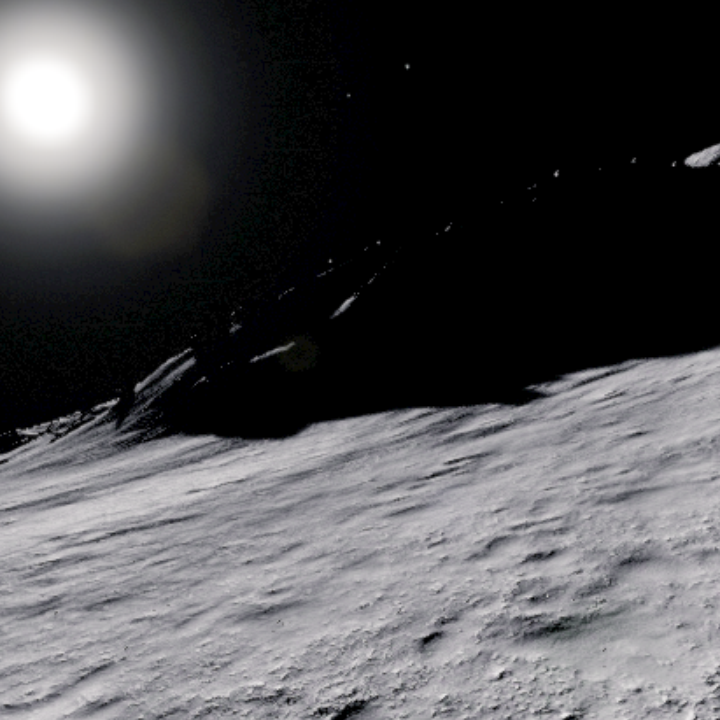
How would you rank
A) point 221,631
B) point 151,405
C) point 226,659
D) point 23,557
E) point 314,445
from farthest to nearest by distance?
1. point 151,405
2. point 314,445
3. point 23,557
4. point 221,631
5. point 226,659

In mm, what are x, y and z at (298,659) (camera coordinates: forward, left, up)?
(6090, 701, -3477)

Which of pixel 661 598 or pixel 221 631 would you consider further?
pixel 221 631

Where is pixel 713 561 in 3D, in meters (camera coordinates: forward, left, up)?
(6.08, -4.01, -2.32)

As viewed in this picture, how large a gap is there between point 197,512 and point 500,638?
41.4 feet

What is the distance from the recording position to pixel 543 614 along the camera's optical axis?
5.81 m

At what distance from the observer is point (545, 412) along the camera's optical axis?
17.8 metres

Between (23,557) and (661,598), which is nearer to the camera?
(661,598)

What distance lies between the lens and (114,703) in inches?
239

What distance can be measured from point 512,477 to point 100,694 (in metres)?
8.51

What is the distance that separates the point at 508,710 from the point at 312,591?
13.8 ft

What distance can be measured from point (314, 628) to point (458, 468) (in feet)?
25.1

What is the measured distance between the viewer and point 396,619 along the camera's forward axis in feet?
21.4

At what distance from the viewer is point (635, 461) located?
1070cm

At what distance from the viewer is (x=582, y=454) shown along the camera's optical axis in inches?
479

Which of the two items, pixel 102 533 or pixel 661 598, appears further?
pixel 102 533

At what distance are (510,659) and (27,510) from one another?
28.2 m

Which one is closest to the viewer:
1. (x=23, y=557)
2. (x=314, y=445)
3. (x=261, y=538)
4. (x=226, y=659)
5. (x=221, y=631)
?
(x=226, y=659)

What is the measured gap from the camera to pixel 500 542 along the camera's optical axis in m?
8.24

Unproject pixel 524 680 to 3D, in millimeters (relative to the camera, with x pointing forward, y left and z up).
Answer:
(4726, -1484, -2907)

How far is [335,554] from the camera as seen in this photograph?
31.2ft

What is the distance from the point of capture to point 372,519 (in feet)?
36.6

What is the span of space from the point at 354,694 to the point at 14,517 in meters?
25.7
